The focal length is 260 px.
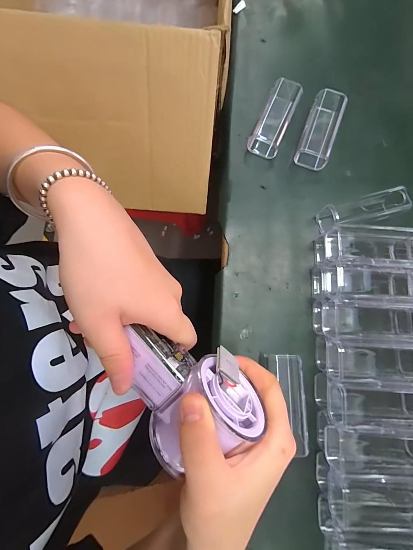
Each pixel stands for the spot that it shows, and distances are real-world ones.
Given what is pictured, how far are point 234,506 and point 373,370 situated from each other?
0.21 metres

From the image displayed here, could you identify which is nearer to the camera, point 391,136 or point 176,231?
point 391,136

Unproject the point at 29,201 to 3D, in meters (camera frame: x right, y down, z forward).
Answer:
(-0.145, -0.061, 0.210)

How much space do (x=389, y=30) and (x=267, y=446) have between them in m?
0.57

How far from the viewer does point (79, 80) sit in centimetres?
28.8

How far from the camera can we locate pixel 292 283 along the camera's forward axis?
32.1 centimetres

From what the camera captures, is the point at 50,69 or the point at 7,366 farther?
the point at 50,69

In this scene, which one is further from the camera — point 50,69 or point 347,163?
point 347,163

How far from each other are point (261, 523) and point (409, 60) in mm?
650

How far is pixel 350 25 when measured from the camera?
380 mm

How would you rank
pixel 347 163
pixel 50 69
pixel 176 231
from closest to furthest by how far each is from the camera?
pixel 50 69 → pixel 347 163 → pixel 176 231

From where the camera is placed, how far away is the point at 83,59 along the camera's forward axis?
27.6cm

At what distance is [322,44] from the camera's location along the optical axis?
378mm

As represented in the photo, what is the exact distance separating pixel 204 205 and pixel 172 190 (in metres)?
0.05

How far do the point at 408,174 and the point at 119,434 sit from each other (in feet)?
1.61

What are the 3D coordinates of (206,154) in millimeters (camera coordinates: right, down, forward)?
(0, -158, 336)

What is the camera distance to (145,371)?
0.559 feet

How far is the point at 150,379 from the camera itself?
17.0 cm

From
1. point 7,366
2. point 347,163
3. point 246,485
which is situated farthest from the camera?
point 347,163

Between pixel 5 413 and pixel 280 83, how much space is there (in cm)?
45.1

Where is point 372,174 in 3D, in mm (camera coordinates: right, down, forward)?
(220, -133, 339)

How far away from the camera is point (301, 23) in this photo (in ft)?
1.27

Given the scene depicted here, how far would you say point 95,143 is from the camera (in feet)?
1.07
